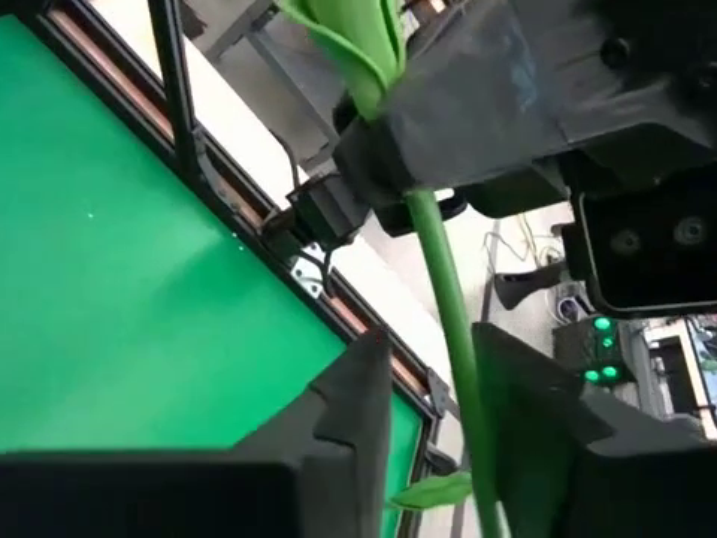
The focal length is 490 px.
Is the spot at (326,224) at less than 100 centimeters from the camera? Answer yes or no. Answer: Yes.
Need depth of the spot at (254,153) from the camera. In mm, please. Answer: 669 millimeters.
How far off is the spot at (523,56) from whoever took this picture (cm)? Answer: 9.3 centimeters.
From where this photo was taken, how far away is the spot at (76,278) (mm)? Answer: 459 millimeters.
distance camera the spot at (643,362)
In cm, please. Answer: 318.7 centimeters.
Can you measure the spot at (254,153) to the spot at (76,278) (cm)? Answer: 29.5 centimeters.
